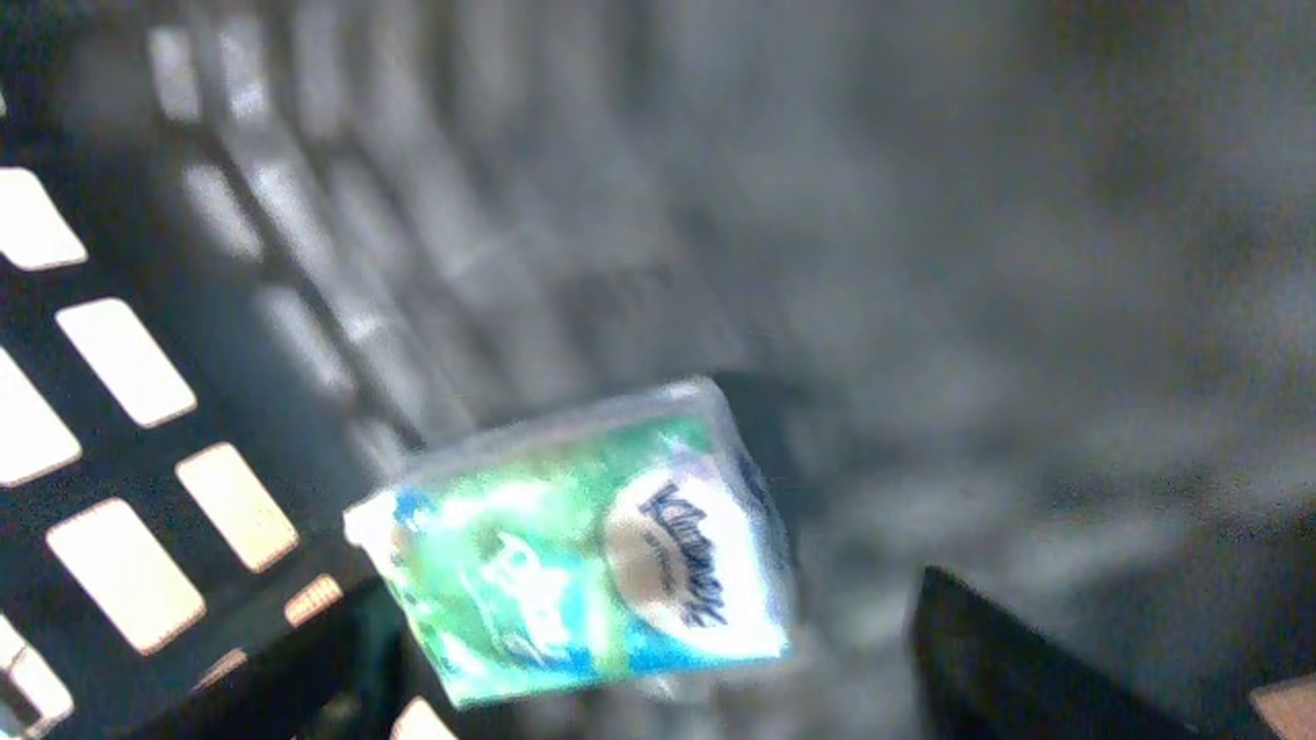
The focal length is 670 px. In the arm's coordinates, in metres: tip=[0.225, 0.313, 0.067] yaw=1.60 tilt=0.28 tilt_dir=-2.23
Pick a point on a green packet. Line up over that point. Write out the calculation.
Green packet: at (572, 543)
Spot straight below the gripper: (681, 536)
Offset right in the image ≈ -0.019 m
Offset up in the image ≈ -0.003 m
Image right, in the arm's axes = (cos(yaw), sin(yaw)) = (cos(1.60), sin(1.60)) = (-0.029, 1.000)
Image up, in the arm's axes = (-sin(yaw), cos(yaw)) = (-1.000, -0.029)
Move = offset right × image right + offset up × image up = -0.019 × (-0.029, 1.000) + (-0.003) × (-1.000, -0.029) = (0.004, -0.019) m
Target = tip + move = (0.225, 0.313) + (0.004, -0.019) = (0.229, 0.294) m
Length of the move = √(0.004² + (-0.019)²) = 0.019 m
Lined up to begin with (within 0.02 m)? 0.019 < 0.02, so yes
